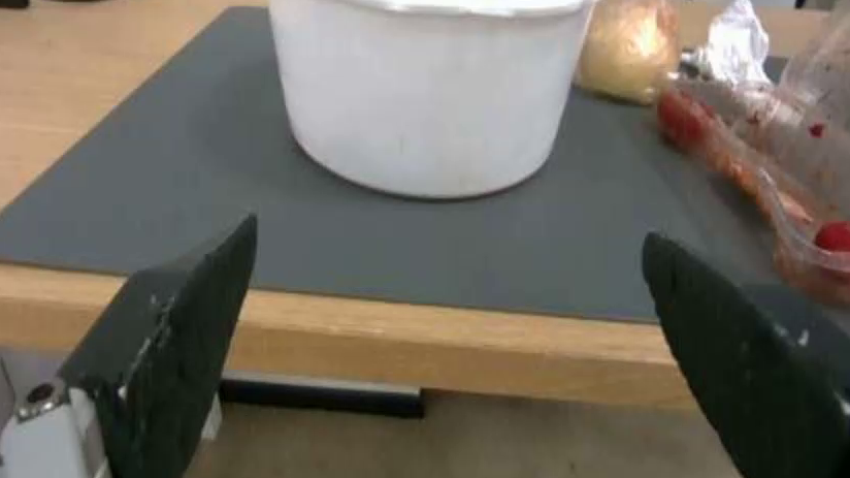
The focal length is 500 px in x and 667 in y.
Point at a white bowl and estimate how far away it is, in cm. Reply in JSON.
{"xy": [429, 49], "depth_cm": 25.9}
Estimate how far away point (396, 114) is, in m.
0.281
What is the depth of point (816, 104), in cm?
35.5
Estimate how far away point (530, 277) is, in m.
0.265
